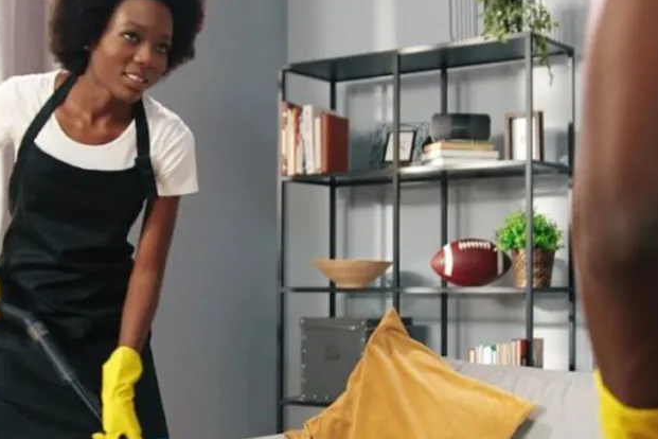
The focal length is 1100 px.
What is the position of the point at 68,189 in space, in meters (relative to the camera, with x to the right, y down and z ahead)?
(-0.53, -0.06, 2.23)

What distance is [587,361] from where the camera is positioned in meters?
3.89

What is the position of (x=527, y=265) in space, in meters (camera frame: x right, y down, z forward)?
(0.66, 0.15, 3.71)

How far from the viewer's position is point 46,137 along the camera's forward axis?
224 centimetres

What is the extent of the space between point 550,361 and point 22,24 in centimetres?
214

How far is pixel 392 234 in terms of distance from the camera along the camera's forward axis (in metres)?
4.29

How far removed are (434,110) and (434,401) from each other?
1.74m

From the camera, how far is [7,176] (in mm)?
3481

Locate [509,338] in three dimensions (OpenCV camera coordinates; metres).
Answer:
(0.66, 0.44, 4.07)

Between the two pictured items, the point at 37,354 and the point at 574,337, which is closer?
the point at 37,354

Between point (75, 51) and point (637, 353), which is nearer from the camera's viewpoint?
point (637, 353)

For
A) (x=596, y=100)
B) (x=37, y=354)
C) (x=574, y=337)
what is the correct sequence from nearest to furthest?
(x=596, y=100), (x=37, y=354), (x=574, y=337)

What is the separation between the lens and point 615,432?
0.85 meters

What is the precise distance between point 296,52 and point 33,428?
2.89m

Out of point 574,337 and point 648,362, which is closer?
point 648,362

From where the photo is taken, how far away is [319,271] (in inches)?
180

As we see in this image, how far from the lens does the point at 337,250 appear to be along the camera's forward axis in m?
4.55

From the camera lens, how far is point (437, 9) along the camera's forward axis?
14.3ft

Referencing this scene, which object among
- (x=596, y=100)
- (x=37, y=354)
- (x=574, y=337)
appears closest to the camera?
(x=596, y=100)

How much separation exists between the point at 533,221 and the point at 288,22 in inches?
62.4

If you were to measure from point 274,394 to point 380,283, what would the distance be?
2.40 ft

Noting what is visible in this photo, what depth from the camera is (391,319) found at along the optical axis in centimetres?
298

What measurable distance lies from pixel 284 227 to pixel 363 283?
0.46 m
